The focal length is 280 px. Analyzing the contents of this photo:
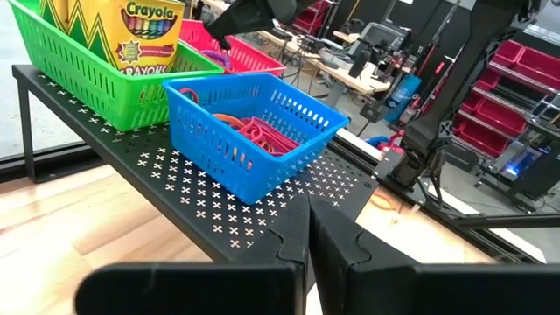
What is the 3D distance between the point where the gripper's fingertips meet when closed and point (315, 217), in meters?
0.025

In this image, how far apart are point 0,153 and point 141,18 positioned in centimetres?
25.2

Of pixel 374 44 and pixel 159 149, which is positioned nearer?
pixel 159 149

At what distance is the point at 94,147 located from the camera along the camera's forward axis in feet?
0.726

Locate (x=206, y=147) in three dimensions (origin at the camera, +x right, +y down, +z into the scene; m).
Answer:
(-0.057, -0.010, 0.213)

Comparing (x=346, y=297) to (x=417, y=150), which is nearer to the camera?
(x=346, y=297)

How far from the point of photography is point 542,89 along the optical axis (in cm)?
327.0

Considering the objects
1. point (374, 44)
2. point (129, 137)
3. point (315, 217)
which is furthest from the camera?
point (374, 44)

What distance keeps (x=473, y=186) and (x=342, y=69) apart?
2440mm

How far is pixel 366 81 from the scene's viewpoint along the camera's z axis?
190.3cm

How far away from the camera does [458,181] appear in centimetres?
321.3

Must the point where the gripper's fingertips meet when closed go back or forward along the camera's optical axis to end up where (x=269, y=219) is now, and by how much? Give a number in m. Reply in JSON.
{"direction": "forward", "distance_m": 0.108}

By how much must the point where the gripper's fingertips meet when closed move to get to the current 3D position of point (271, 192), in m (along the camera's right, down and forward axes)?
(-0.019, 0.009, 0.137)

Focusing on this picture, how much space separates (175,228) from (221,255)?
0.191 meters

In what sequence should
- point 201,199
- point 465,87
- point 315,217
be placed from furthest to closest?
point 465,87, point 201,199, point 315,217

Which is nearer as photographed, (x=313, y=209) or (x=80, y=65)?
(x=313, y=209)

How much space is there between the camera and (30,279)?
0.804 feet

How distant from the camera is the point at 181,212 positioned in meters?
0.192

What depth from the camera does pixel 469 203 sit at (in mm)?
2850

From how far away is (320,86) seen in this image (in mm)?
3574

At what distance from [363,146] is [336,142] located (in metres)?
0.086

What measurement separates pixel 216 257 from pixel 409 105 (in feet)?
12.848

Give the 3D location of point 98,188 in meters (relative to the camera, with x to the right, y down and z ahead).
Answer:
(-0.227, 0.035, 0.347)

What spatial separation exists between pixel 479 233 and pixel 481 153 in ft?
11.808

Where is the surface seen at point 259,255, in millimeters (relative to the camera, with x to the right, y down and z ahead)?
(-5, 21, 61)

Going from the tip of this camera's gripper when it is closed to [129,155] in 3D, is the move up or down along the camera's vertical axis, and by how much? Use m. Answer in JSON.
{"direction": "up", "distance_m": 0.023}

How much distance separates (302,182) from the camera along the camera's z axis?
0.277 metres
